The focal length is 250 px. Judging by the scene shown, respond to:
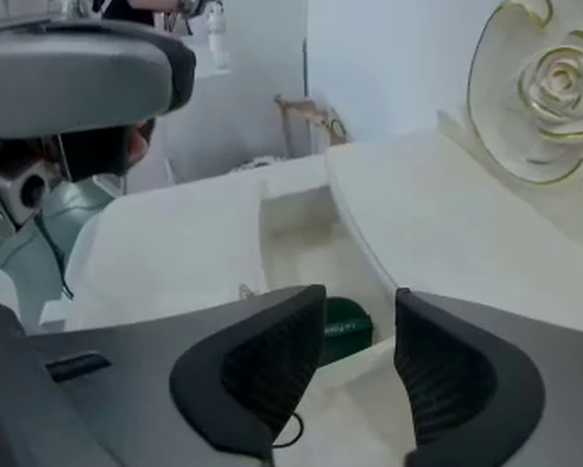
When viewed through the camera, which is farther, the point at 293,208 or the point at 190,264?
the point at 190,264

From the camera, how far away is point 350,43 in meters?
0.406

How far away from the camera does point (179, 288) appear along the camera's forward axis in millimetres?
259

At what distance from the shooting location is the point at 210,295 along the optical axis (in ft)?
0.823

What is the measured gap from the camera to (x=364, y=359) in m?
0.135

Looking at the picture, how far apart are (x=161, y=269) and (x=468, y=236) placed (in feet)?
0.929

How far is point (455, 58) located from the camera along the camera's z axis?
0.609 ft

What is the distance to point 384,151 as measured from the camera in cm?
20.9

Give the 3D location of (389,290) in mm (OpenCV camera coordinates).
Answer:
(52, 33, 136)

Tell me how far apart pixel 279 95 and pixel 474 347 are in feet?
2.731

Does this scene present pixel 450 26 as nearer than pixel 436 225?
No

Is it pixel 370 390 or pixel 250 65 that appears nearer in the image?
pixel 370 390

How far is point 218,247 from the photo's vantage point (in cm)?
28.4

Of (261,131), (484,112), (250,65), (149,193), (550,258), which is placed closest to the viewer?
(550,258)

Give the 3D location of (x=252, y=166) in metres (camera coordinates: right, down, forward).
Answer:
(-0.142, -0.229, 0.898)

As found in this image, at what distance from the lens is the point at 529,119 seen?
0.108 meters

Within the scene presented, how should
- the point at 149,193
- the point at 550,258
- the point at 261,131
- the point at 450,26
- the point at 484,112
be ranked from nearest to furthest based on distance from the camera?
the point at 550,258 → the point at 484,112 → the point at 450,26 → the point at 149,193 → the point at 261,131

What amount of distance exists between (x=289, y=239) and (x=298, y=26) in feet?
2.415

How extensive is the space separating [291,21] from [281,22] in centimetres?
3.3

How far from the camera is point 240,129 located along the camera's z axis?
0.853 metres

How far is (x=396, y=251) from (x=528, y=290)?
3.29 inches

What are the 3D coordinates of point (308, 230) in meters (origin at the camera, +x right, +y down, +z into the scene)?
(0.016, -0.002, 0.249)

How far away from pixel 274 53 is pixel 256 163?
15.10 inches
